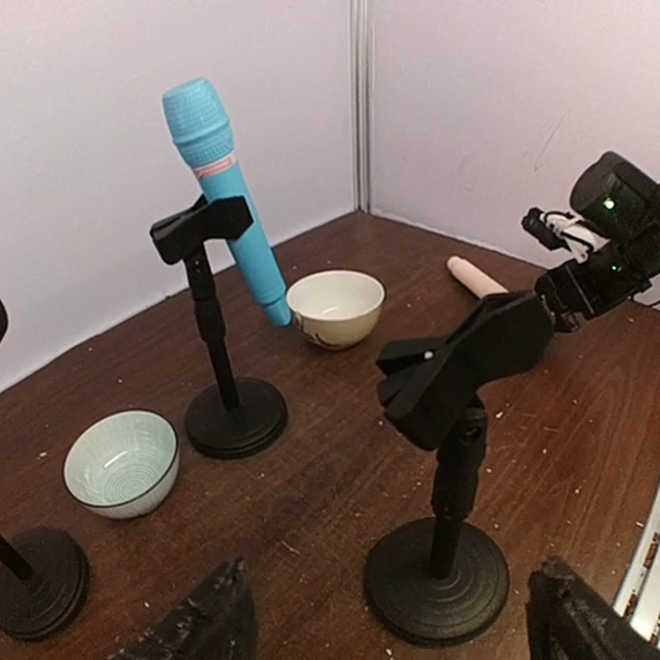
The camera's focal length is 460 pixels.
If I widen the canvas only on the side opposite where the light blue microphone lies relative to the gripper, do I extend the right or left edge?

right

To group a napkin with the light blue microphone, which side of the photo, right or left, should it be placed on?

left

